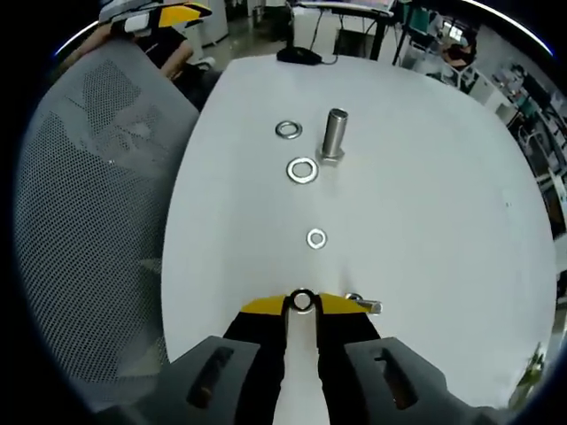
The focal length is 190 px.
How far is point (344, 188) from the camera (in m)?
0.20
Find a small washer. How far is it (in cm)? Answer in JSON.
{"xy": [312, 176], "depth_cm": 20.7}
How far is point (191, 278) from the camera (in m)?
0.16
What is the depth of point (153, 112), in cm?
18.4
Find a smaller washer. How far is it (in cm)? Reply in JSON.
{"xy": [298, 128], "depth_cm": 24.0}
